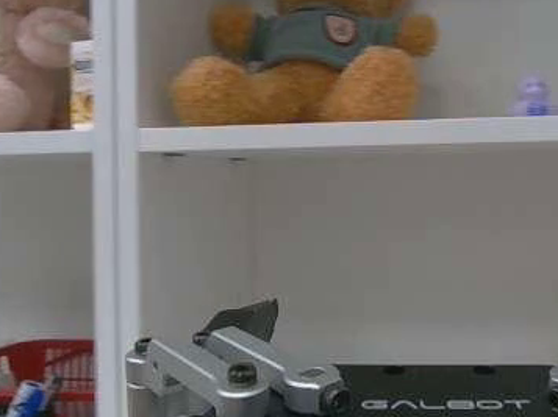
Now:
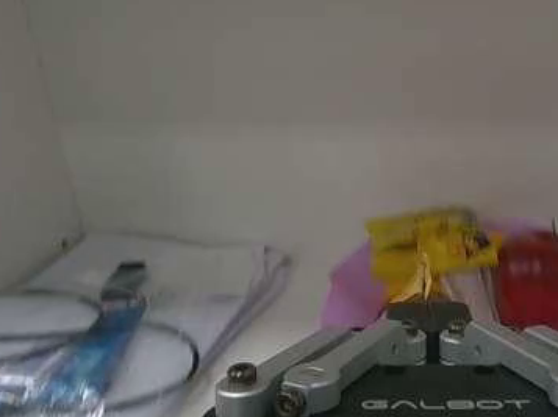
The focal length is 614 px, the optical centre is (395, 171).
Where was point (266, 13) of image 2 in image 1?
[459, 239]
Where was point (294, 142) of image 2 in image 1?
[470, 345]
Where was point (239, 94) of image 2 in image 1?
[427, 303]
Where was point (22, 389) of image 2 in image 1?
out of view
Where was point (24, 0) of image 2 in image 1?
[251, 220]
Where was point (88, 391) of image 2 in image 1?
out of view
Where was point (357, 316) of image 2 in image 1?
out of view
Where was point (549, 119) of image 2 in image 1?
out of view
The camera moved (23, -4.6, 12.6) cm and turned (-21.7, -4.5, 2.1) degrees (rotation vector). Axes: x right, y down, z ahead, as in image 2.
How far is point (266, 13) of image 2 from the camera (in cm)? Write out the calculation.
Match in image 1: (459, 239)
Lens distortion: small
Without the rotation = (459, 239) rotated by (21.7, 4.5, -2.1) degrees = (510, -2)
Shift in x = 510 - 266 = 244 px
Pixels from centre = 510 - 395 = 115 px
Depth = (focal length × move right - pixels from centre × move ahead) / shift = (614 × 23 - 115 × 12.6) / 244 = (14122 - 1449) / 244 = 12673 / 244 = 51.9 cm
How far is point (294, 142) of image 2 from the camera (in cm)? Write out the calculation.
Match in image 1: (470, 345)
Lens distortion: small
Without the rotation = (470, 345) rotated by (21.7, 4.5, -2.1) degrees = (519, 105)
Shift in x = 519 - 294 = 225 px
Pixels from centre = 519 - 395 = 124 px
Depth = (focal length × move right - pixels from centre × move ahead) / shift = (614 × 23 - 124 × 12.6) / 225 = (14122 - 1562.4) / 225 = 12559.6 / 225 = 55.8 cm
